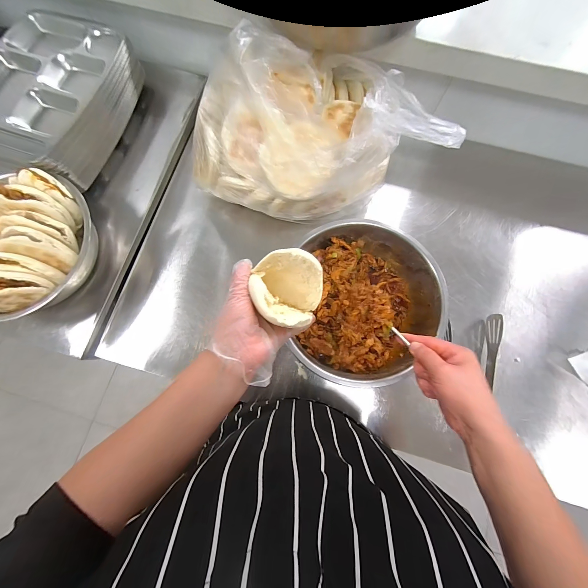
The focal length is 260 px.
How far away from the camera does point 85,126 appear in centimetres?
51.1

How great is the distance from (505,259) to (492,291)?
81 millimetres

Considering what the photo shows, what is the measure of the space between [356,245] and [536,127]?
0.96 metres

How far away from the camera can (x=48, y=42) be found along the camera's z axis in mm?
584

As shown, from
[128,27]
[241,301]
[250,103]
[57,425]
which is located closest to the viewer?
[241,301]

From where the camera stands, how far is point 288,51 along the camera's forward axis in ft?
1.34

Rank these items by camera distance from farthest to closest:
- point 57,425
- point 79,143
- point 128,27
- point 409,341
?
point 57,425
point 128,27
point 79,143
point 409,341

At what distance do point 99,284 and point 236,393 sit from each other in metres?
0.48

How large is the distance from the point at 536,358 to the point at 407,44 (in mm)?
633

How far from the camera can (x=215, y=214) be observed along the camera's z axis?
599 millimetres

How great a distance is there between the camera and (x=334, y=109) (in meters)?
0.48

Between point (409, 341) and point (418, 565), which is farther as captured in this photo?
point (409, 341)

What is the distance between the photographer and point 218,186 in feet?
1.65

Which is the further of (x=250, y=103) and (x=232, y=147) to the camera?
(x=232, y=147)

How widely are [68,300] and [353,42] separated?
0.71 metres

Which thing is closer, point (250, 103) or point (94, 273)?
point (250, 103)

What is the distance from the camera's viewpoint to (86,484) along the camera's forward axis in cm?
22.7

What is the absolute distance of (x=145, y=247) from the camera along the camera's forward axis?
58.2 cm

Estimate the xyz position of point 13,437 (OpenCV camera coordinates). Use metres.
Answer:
(-1.421, 0.729, 1.326)

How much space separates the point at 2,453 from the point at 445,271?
2.10 metres

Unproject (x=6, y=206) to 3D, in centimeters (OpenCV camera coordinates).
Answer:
(-48.5, -14.8, 44.8)

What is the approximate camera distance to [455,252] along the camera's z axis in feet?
1.81

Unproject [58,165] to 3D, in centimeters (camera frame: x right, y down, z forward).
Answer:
(-44.4, -24.1, 50.1)
